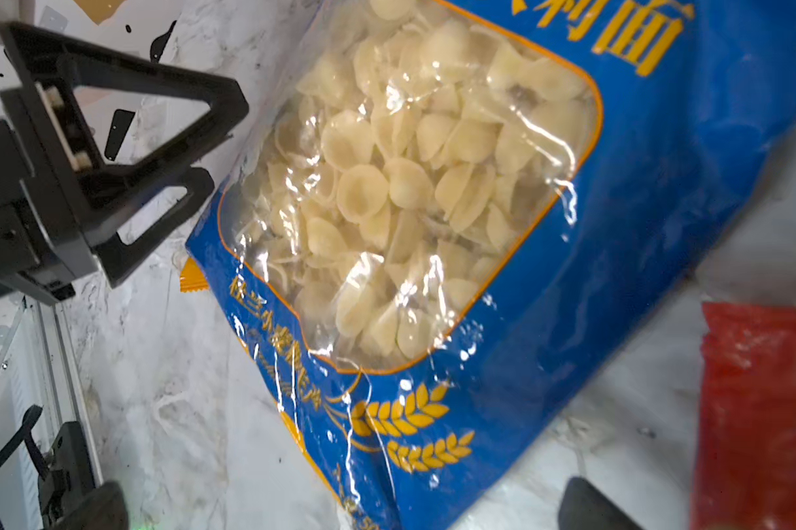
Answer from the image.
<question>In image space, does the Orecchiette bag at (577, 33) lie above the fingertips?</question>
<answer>Yes.</answer>
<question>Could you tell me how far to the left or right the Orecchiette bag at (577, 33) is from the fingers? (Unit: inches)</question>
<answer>It's 2.4 inches right.</answer>
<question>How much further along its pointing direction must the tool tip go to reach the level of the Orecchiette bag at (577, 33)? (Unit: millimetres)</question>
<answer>58 millimetres or so.</answer>
